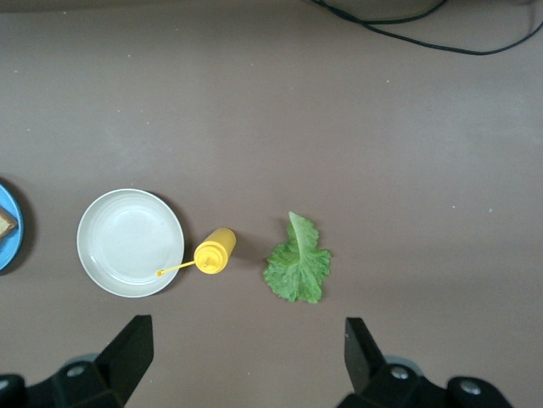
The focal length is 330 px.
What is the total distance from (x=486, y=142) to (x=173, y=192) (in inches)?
22.12

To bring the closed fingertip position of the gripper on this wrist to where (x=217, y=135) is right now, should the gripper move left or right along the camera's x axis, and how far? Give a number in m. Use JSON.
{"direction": "left", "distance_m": 0.090}

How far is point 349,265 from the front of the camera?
0.597m

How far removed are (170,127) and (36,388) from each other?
0.537 metres

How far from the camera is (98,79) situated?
591 millimetres

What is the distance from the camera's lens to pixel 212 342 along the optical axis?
0.623 metres

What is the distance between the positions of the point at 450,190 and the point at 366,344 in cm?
53.7

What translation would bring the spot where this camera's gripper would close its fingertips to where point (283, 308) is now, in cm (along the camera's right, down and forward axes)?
(3.0, 13.1, 44.6)

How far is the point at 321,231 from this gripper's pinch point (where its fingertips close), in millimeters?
442

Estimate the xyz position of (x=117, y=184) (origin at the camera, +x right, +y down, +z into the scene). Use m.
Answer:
(-0.290, -0.038, 0.607)

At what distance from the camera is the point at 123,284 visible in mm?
608

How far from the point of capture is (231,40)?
0.573 metres

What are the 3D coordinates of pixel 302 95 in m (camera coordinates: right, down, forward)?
(0.051, -0.192, 0.575)

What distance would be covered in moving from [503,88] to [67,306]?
89.1 cm

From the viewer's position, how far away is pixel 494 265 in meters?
0.583

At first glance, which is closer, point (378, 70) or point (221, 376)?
point (378, 70)

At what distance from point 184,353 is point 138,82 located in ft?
1.675

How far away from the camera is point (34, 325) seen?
638 mm

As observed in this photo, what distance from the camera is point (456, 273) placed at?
1.929 ft

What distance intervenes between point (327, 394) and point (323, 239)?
0.300 metres

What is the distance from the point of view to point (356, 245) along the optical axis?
1.946 feet

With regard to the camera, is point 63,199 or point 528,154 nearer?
point 528,154

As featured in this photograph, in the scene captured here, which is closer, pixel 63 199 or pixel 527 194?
pixel 527 194

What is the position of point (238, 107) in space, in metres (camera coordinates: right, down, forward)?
(-0.062, -0.174, 0.583)

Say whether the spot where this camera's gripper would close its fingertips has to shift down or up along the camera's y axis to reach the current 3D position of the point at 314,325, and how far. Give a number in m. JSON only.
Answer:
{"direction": "down", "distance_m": 0.164}
